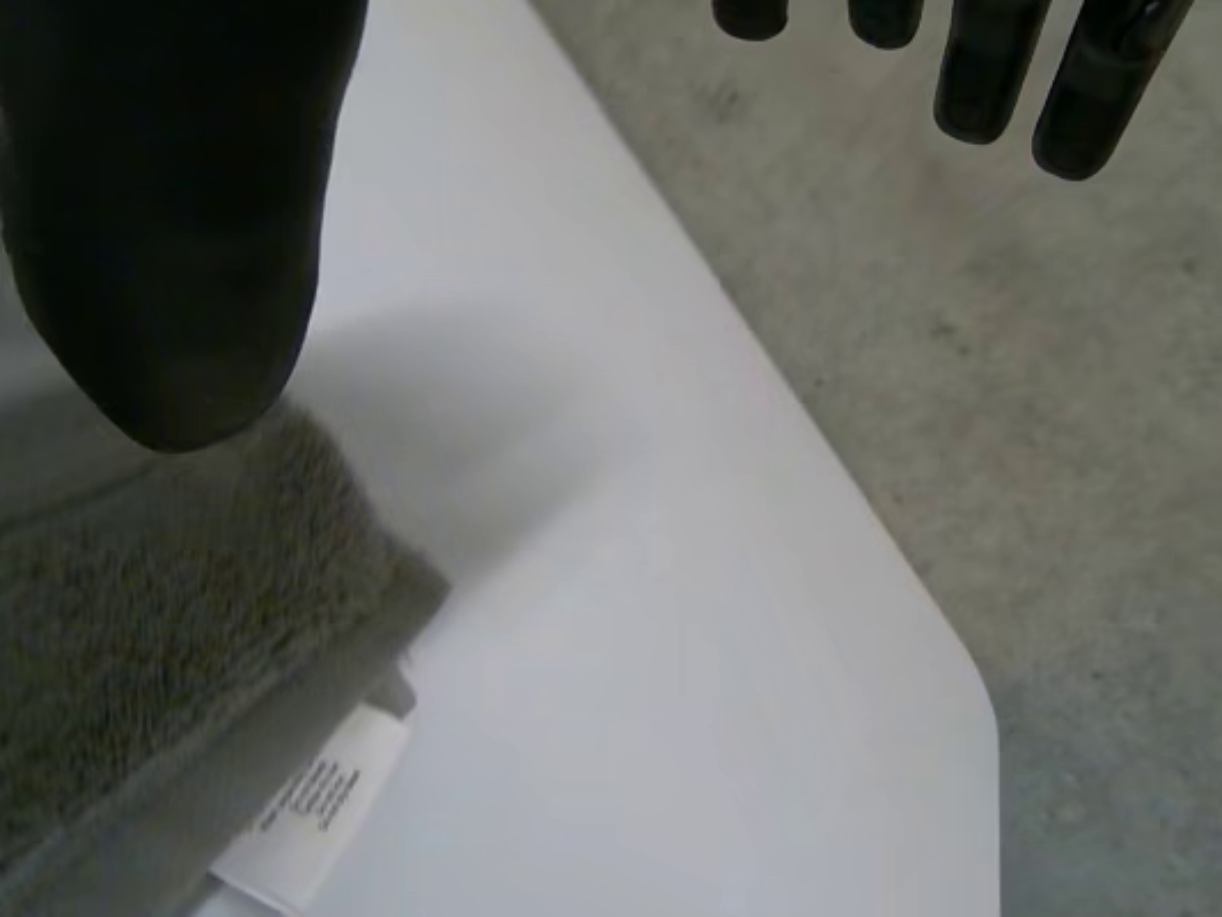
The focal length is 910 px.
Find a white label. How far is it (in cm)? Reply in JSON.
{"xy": [278, 860], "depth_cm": 19.3}
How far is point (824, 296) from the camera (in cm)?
60.0
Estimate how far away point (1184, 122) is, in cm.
51.4
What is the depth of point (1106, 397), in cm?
56.4
